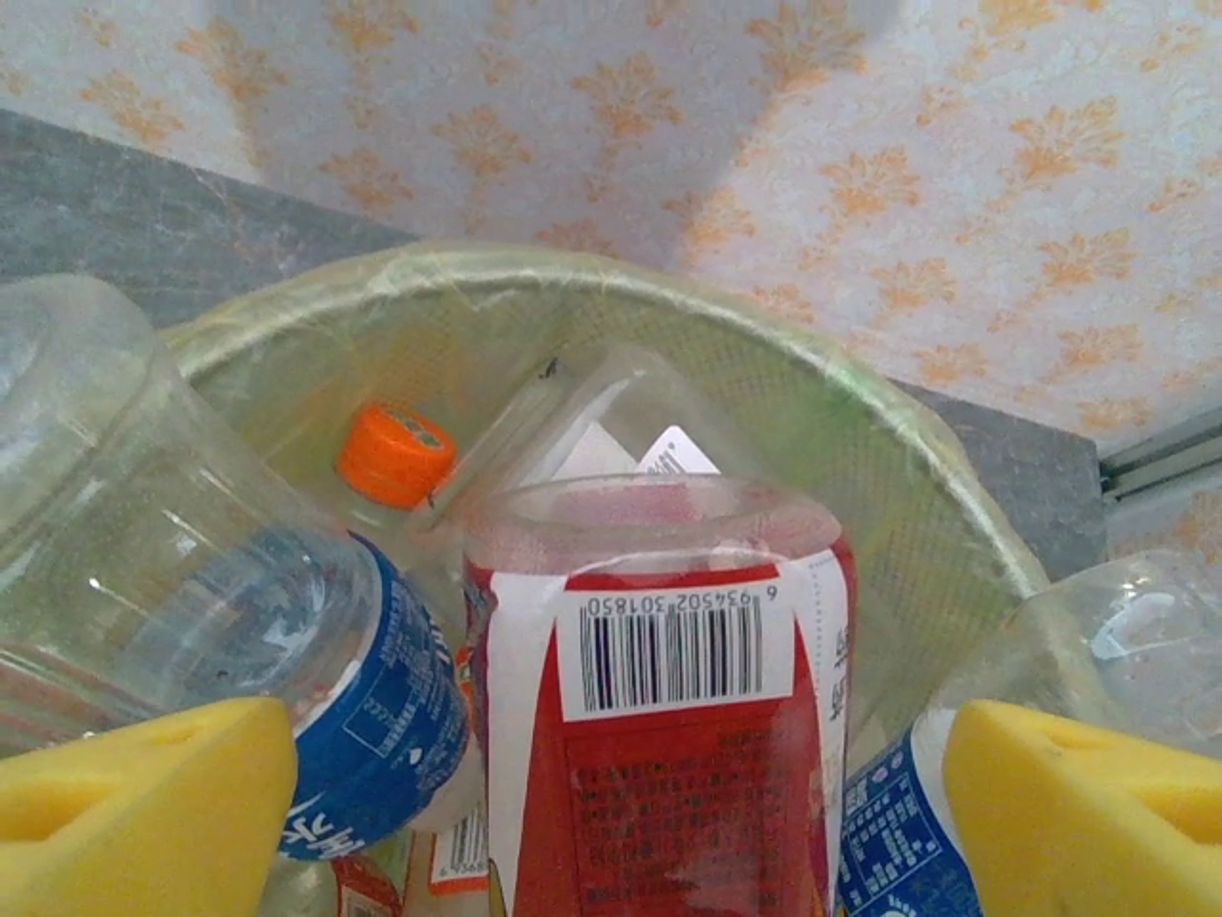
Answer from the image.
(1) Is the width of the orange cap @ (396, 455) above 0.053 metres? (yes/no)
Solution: No.
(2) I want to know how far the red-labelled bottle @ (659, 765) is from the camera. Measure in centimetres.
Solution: 10.5 centimetres.
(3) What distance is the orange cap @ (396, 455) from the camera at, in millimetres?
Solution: 209 millimetres.
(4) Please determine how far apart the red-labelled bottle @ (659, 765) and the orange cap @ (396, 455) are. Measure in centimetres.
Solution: 13.1 centimetres.
